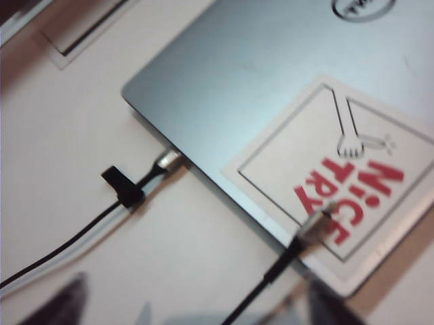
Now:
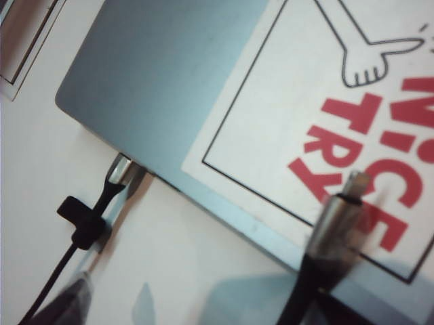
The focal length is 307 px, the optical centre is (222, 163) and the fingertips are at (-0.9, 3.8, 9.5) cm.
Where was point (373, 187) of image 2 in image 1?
[338, 211]
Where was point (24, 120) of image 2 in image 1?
[73, 91]
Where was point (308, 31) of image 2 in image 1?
[325, 115]
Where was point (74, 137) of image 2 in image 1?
[121, 121]
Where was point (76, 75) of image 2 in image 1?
[146, 79]
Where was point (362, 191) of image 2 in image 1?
[332, 212]
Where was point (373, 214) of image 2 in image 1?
[334, 225]
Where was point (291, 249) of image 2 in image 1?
[285, 234]
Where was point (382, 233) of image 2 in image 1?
[336, 235]
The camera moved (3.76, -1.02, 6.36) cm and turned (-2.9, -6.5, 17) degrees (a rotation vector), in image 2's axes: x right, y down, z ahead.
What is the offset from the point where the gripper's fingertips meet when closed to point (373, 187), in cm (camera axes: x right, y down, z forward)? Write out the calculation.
Same point in image 1: (338, 211)
Lens distortion: small
Without the rotation = (338, 211) rotated by (2.9, 6.5, -17) degrees = (386, 155)
Parallax in y = 155 - 187 = -32 px
Pixels from centre = 155 - 163 = -8 px
Depth = (focal length × move down - pixels from centre × move ahead) / parallax = (307 × (-1.02) - (-8) × 6.36) / (-32) = (-313.14 - (-50.88)) / (-32) = -262.26 / (-32) = 8.2 cm
Right of the camera = (x - centre x) × depth / focal length = (373 - 222) × 8.2 / 307 = 4.0 cm
Down from the camera = (y - centre y) × depth / focal length = (187 - 163) × 8.2 / 307 = 0.6 cm
Offset = (right, down, depth) - fingertips = (4.0, 0.6, 8.2) - (-0.9, 3.8, 9.5) = (4.9, -3.2, -1.3) cm
Between the fingers? no
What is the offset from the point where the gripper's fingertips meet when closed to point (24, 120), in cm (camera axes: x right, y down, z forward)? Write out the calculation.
Same point in image 1: (73, 91)
Lens distortion: small
Without the rotation = (73, 91) rotated by (2.9, 6.5, -17) degrees = (97, 119)
Parallax in x = 97 - 24 = 73 px
Pixels from centre = 97 - 222 = -125 px
Depth = (focal length × move right - pixels from centre × move ahead) / parallax = (307 × 3.76 - (-125) × 6.36) / 73 = (1154.32 - (-795)) / 73 = 1949.32 / 73 = 26.7 cm
Right of the camera ≈ -17.1 cm
Down from the camera ≈ -3.7 cm
Offset = (right, down, depth) - fingertips = (-17.1, -3.7, 26.7) - (-0.9, 3.8, 9.5) = (-16.2, -7.5, 17.2) cm
Between the fingers? no
